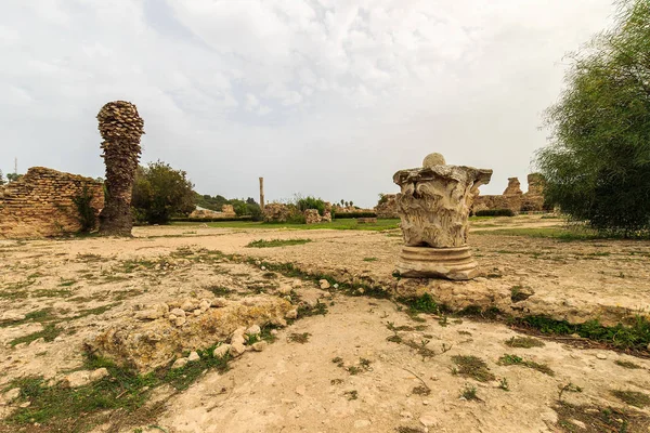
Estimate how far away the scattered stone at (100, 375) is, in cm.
209.8
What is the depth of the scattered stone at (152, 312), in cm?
267.6
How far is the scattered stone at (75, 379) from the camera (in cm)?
204.7
